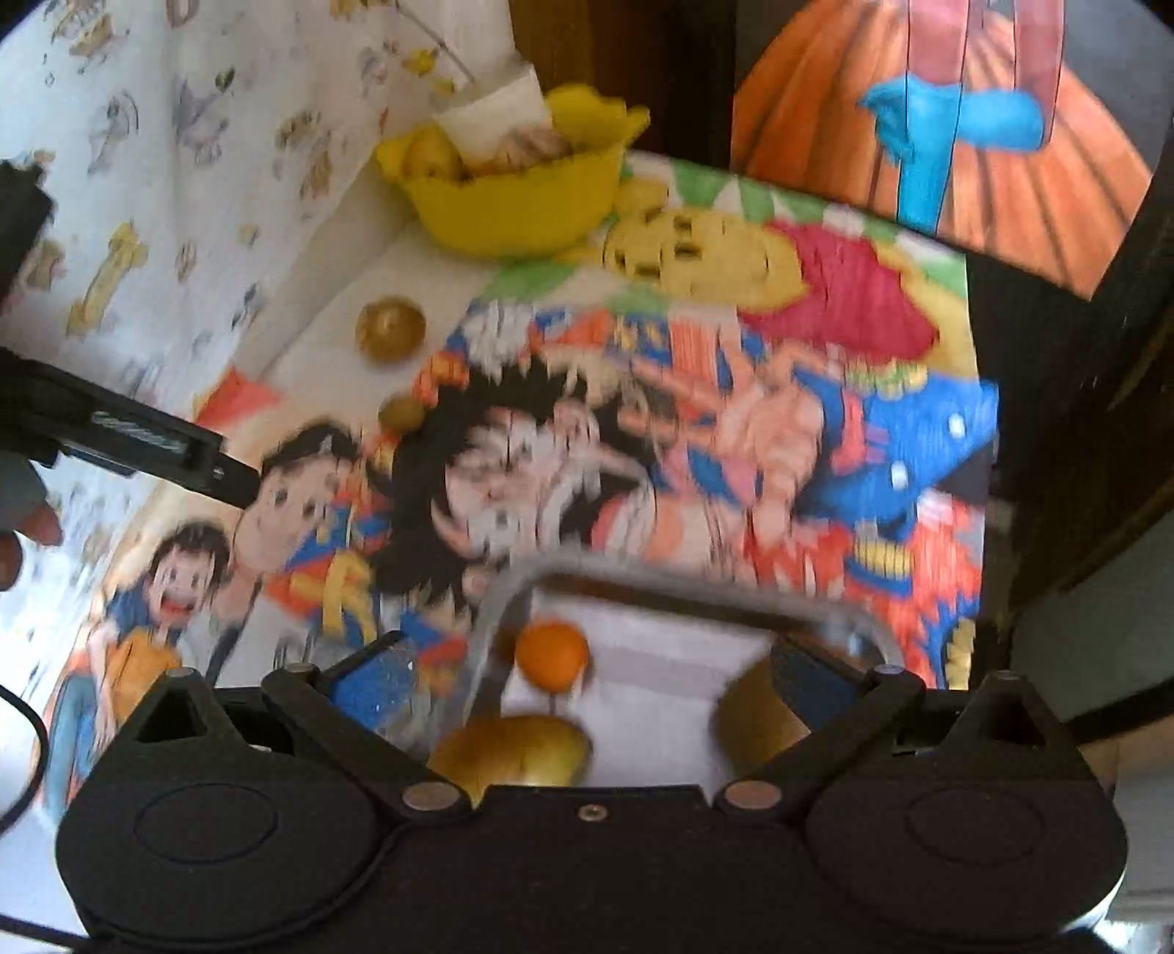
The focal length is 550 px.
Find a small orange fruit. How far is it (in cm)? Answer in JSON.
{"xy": [552, 655], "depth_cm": 22.5}
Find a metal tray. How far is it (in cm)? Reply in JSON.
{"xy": [661, 580], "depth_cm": 25.0}
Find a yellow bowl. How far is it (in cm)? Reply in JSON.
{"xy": [514, 199], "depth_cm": 32.7}
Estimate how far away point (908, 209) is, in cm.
56.0
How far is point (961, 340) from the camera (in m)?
0.34
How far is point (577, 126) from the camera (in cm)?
39.0
